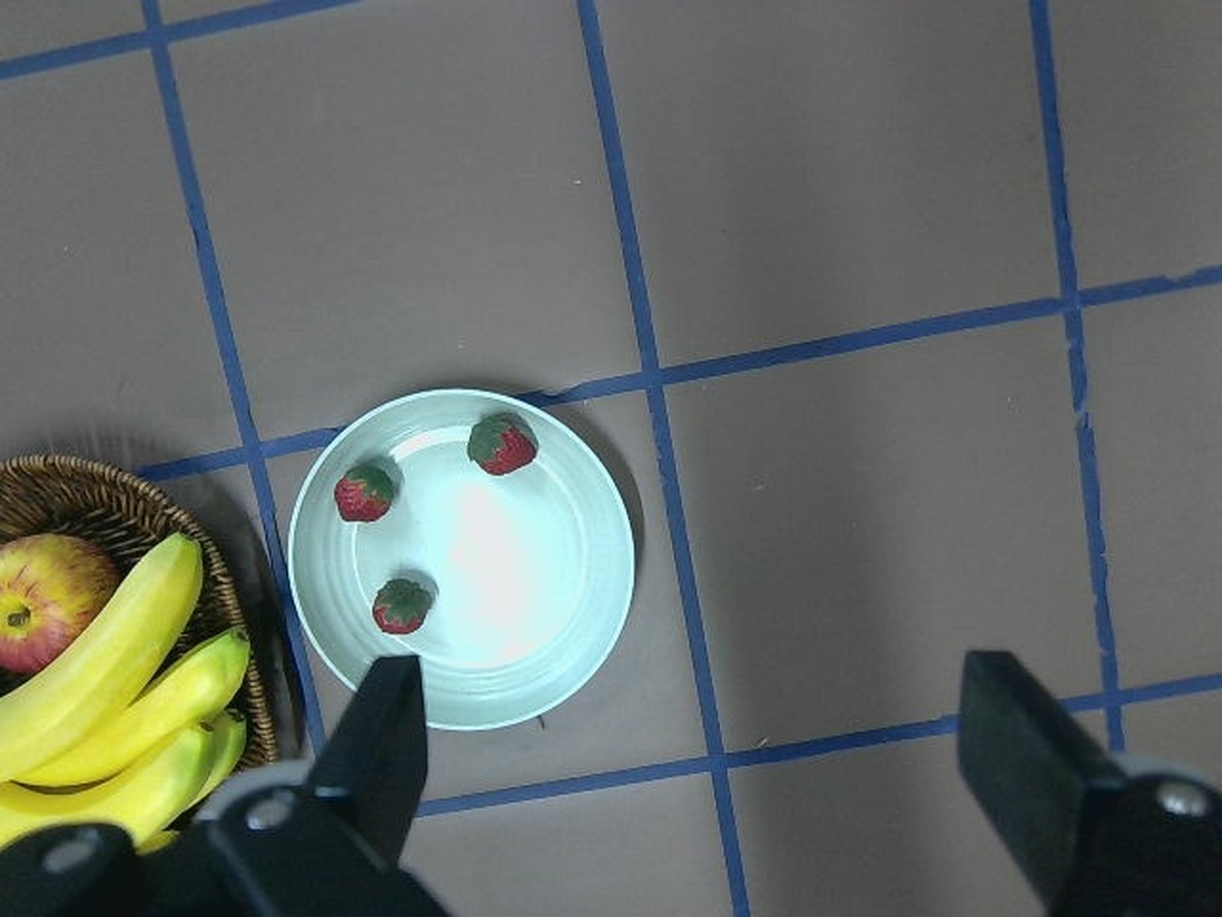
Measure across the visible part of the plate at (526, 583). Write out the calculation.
Real span ≈ 19.8 cm
Edges: (304, 479), (620, 634)
Apparent span = √((620 - 304)² + (634 - 479)²) = 352 px
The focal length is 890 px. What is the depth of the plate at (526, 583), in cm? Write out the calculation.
Distance = focal length × real span / apparent span = 890 × 19.8 / 352 = 50.1 cm
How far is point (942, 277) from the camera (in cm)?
50.0
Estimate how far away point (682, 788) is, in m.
0.55
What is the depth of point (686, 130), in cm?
49.2
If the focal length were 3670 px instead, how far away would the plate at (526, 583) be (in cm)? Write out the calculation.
Distance = focal length × real span / apparent span = 3670 × 19.8 / 352 = 206.4 cm
